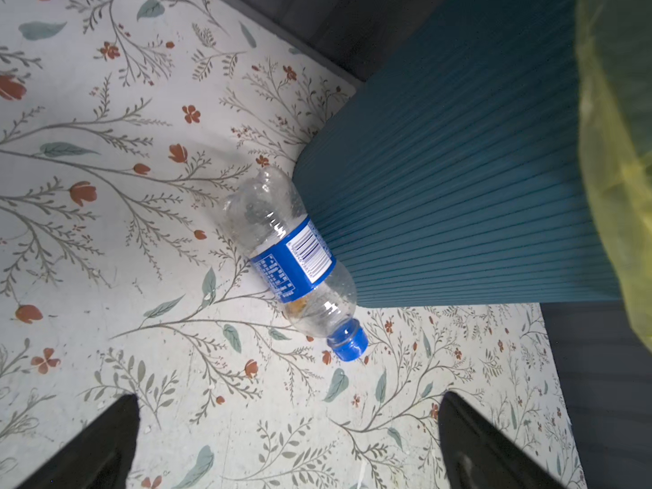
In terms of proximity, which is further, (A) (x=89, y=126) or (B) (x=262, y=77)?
(B) (x=262, y=77)

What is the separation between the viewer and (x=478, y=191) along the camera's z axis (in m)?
0.171

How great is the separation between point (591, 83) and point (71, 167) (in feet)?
0.879

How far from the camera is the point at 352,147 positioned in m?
0.236

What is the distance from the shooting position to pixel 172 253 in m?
0.209

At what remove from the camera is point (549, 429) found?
549 mm

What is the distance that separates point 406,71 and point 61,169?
23.2cm

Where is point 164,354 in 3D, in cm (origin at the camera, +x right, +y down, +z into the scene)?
(-10.8, 6.8, 19.1)

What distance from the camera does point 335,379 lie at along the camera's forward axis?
11.09 inches

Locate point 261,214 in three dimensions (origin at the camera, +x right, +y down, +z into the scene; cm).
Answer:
(-4.6, -2.0, 20.8)

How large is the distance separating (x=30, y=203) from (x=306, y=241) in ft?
0.570

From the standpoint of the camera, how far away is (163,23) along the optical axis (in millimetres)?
247

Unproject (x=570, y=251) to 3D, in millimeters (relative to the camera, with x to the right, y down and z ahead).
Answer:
(118, 3, 165)

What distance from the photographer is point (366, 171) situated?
223 millimetres

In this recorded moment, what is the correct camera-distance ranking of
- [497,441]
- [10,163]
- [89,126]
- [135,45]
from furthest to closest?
1. [135,45]
2. [89,126]
3. [10,163]
4. [497,441]

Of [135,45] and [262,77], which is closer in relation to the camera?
[135,45]

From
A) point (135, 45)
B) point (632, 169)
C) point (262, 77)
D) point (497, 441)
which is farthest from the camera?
point (262, 77)

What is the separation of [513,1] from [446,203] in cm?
9.1

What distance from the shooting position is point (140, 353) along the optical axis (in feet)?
0.595

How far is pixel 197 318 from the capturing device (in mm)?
210

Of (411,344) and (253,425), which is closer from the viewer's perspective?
(253,425)

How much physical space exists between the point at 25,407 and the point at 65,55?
212 mm
